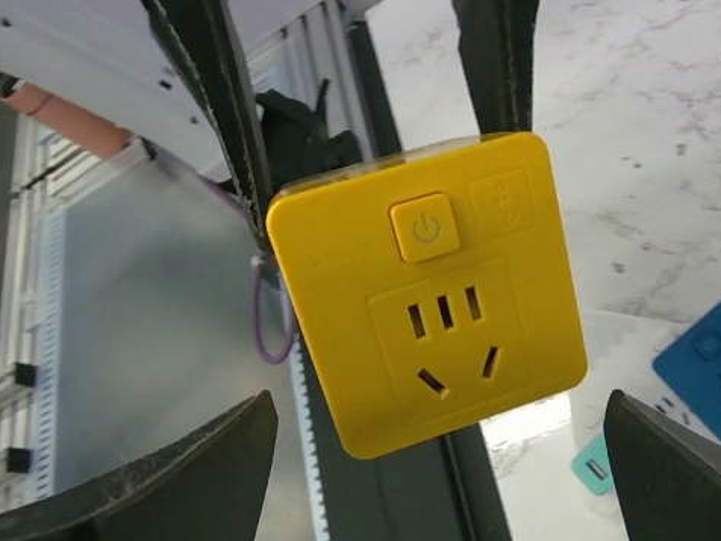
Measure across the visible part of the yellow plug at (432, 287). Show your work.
Real size ≈ 5.7 cm
Endpoints: (303, 331), (564, 244)
Apparent size = √((564 - 303)² + (331 - 244)²) = 275 px
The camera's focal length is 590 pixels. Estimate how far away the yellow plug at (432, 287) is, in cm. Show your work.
Depth = focal length × real size / apparent size = 590 × 5.7 / 275 = 12.2 cm
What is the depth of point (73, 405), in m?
0.677
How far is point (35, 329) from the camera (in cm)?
75.9
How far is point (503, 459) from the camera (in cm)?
44.0
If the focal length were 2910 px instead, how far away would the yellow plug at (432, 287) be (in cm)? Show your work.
Depth = focal length × real size / apparent size = 2910 × 5.7 / 275 = 60.3 cm
